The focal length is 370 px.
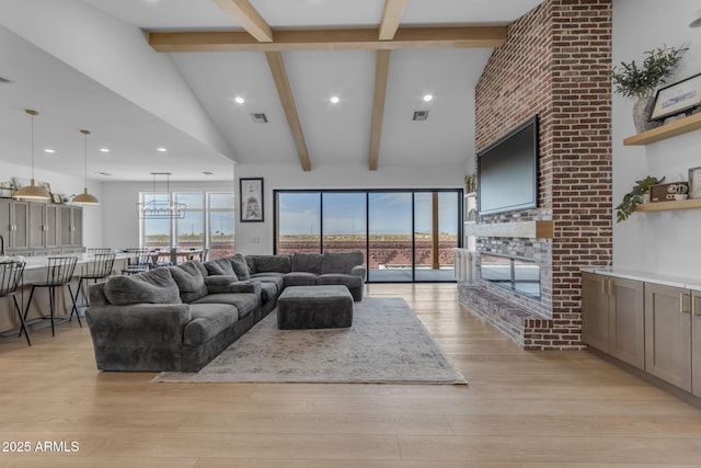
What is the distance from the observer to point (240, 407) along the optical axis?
2.62 meters

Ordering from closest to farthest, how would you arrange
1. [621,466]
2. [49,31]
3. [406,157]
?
[621,466] < [49,31] < [406,157]

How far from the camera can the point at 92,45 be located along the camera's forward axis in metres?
3.77

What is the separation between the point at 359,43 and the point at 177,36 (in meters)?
2.38

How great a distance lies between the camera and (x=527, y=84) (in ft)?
14.4

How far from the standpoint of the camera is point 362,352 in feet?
12.1

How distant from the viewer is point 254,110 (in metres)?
6.68

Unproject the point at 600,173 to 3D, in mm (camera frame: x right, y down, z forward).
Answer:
(2564, -617, 3812)

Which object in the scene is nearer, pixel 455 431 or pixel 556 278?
pixel 455 431

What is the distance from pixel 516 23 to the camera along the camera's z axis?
4.66 metres

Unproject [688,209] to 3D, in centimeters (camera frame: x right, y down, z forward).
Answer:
(271, -19, 299)

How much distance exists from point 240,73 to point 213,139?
5.40 feet

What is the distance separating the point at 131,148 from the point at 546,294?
6953 mm

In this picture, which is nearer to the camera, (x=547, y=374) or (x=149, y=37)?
(x=547, y=374)

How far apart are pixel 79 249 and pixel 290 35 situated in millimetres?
7960

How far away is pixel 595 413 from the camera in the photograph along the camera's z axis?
2525 millimetres

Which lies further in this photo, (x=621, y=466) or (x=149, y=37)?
(x=149, y=37)

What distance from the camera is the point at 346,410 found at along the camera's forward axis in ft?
8.41

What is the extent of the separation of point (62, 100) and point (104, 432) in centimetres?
393

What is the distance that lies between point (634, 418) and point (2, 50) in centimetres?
564

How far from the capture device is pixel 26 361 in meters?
3.57

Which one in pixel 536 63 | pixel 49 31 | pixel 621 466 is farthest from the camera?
pixel 536 63

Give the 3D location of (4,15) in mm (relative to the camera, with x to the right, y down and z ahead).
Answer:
(-2651, -1672, 2855)
